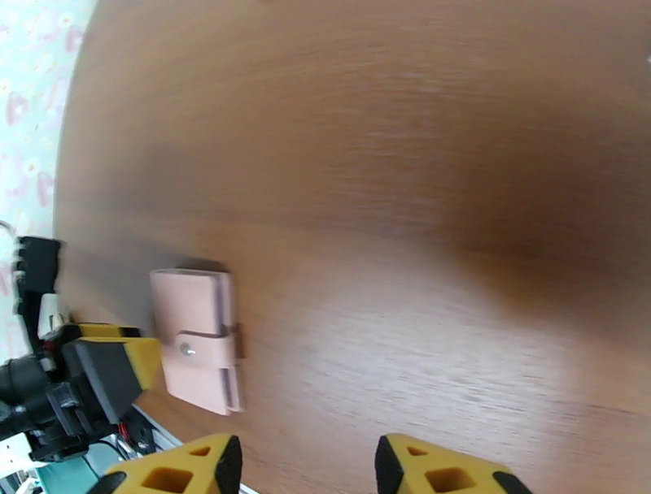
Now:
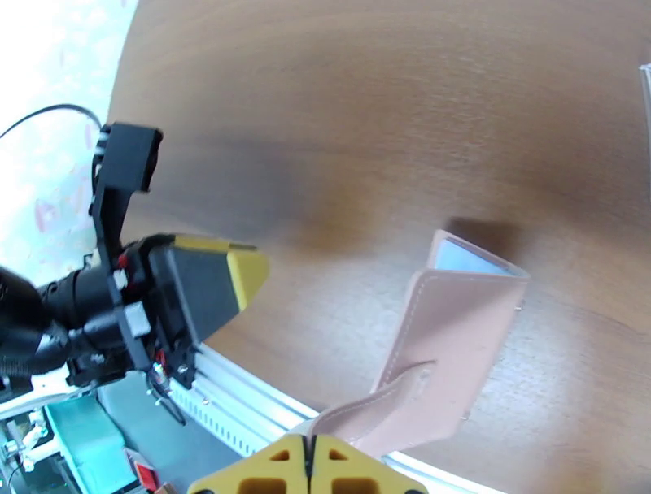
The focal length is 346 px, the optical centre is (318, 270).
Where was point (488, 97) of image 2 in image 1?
[445, 126]
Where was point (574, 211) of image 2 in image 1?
[572, 281]
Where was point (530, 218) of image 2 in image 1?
[509, 297]
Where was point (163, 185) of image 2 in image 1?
[101, 252]
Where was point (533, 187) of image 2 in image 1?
[514, 253]
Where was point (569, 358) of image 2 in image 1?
[558, 458]
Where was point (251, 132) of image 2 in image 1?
[170, 196]
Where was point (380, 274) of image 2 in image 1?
[317, 370]
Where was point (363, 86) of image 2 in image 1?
[281, 129]
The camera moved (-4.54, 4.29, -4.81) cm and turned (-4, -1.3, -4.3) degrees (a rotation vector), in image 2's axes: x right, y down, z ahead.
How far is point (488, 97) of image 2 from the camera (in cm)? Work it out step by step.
Match in image 1: (445, 126)
Lens distortion: too large to triangulate
Depth by eye: about 18.6 cm
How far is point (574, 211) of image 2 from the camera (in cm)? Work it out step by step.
Match in image 1: (572, 281)
Lens distortion: too large to triangulate
Depth by eye: about 16.8 cm
